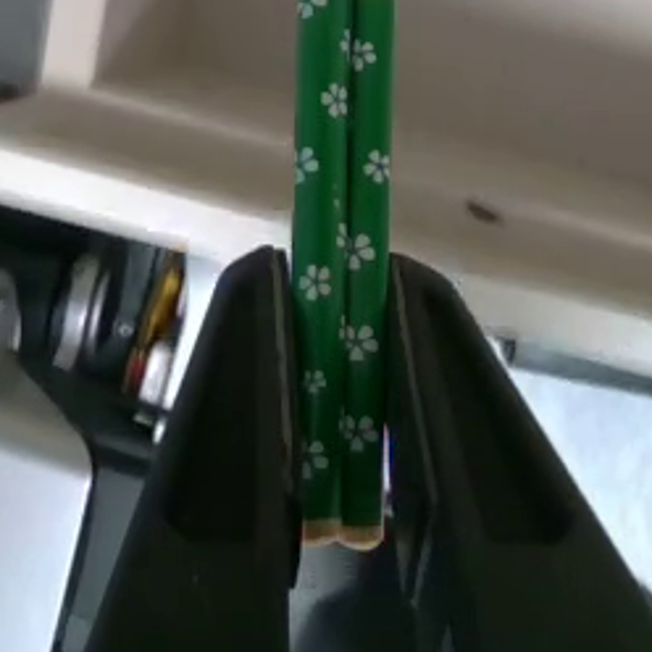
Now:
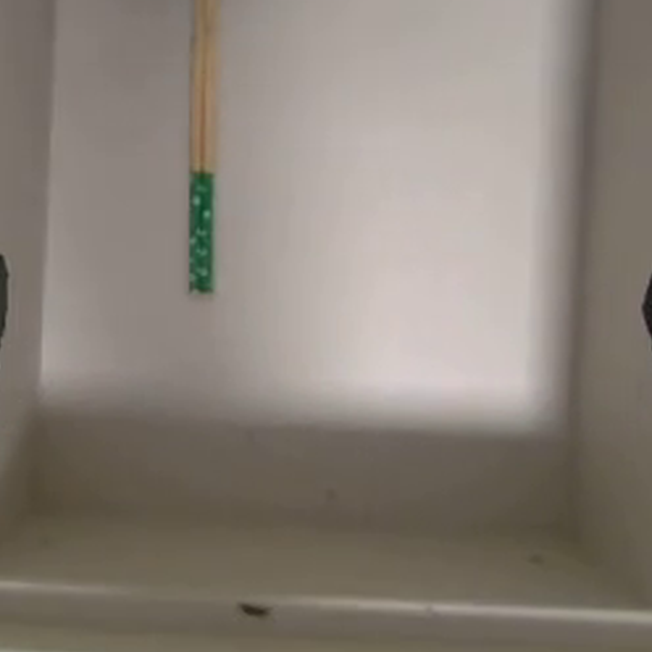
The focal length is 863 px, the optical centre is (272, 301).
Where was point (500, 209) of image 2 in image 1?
out of view
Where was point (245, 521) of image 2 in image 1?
[431, 131]
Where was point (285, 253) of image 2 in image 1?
out of view
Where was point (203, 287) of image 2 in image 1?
out of view
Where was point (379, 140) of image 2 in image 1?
out of view
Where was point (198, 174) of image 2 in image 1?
out of view
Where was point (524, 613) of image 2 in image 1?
out of view
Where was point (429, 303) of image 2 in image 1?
out of view
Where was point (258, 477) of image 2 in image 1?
[460, 80]
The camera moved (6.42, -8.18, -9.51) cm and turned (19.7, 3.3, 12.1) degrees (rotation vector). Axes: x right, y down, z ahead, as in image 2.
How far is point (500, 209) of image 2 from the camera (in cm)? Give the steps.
Same point in image 1: out of view, so can't triangulate
Depth ≈ 51.4 cm
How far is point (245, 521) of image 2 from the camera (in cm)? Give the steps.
Same point in image 1: (431, 131)
Lens distortion: small
Without the rotation = (431, 131) rotated by (-19.7, -3.3, -12.1) degrees = (371, 405)
Disparity in x = 371 - 245 = 126 px
Pixels from centre = 371 - 272 = 99 px
Depth = (focal length × move right - pixels from centre × move ahead) / disparity = (863 × 6.42 - 99 × (-9.51)) / 126 = (5540.46 - (-941.49)) / 126 = 6481.95 / 126 = 51.4 cm
